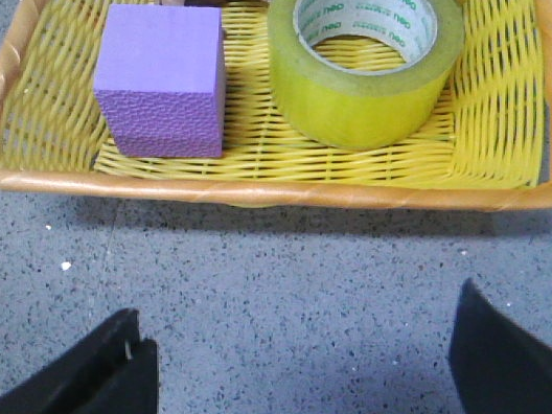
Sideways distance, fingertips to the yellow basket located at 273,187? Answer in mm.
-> left 11 mm
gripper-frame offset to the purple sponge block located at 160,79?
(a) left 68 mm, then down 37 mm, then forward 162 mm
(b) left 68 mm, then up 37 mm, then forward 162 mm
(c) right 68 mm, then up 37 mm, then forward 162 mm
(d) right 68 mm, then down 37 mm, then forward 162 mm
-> b
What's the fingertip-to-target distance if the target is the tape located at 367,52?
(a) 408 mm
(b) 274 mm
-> b
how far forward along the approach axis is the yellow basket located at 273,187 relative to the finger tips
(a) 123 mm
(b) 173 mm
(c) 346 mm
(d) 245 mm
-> a
